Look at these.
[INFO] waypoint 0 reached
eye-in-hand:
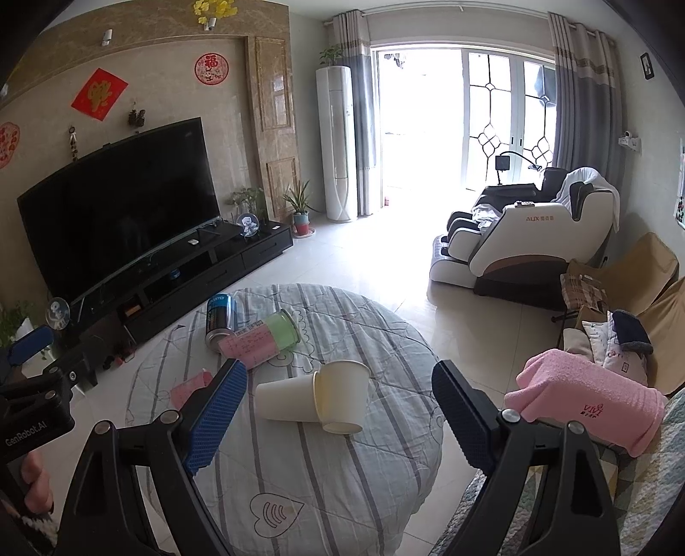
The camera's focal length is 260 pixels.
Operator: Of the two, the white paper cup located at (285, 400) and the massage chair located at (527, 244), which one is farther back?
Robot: the massage chair
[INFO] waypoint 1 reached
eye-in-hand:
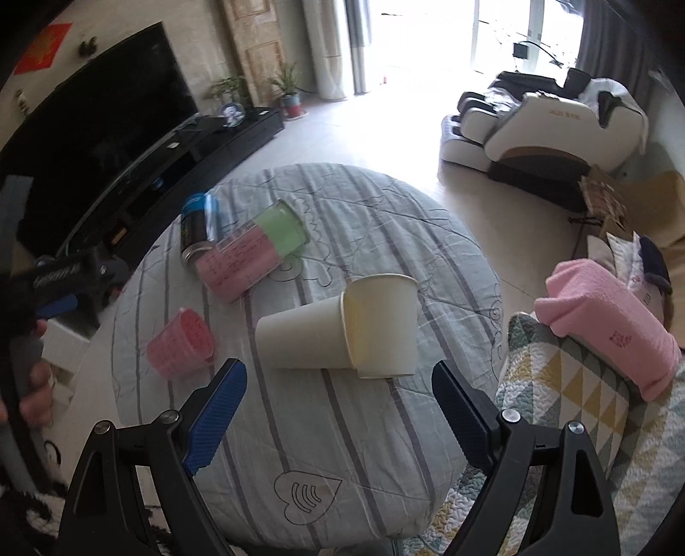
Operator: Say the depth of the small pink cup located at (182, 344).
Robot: about 0.23 meters
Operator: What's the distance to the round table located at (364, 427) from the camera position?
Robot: about 0.23 meters
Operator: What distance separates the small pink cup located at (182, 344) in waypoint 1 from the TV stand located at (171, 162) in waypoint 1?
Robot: about 1.52 meters
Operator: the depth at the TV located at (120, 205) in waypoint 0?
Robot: about 1.18 meters
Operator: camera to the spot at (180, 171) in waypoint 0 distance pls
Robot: about 1.43 meters
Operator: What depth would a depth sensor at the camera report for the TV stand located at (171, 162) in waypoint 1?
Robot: about 1.20 meters
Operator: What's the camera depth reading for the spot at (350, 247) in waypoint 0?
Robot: about 2.30 meters
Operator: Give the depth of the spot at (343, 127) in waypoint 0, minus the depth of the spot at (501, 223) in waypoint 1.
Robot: 1.02 meters
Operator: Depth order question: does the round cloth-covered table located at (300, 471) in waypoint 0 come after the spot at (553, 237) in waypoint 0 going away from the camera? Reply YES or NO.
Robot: NO
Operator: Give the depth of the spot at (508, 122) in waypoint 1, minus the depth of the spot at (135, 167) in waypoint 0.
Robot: -0.22 meters
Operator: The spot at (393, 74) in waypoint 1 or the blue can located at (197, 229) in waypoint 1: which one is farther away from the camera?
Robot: the spot at (393, 74) in waypoint 1
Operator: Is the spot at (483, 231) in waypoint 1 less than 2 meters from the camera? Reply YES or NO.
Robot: YES
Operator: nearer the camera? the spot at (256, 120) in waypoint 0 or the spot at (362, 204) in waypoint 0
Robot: the spot at (256, 120) in waypoint 0
